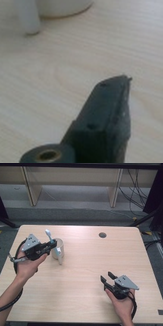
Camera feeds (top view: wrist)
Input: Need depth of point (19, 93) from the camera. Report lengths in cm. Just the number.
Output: 25.3
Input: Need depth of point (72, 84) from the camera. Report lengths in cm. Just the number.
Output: 25.1
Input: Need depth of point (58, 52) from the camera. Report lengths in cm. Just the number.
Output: 29.6
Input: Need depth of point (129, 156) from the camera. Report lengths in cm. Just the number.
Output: 18.1
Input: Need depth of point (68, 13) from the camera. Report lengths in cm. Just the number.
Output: 35.1
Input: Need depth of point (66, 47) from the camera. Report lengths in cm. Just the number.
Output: 30.0
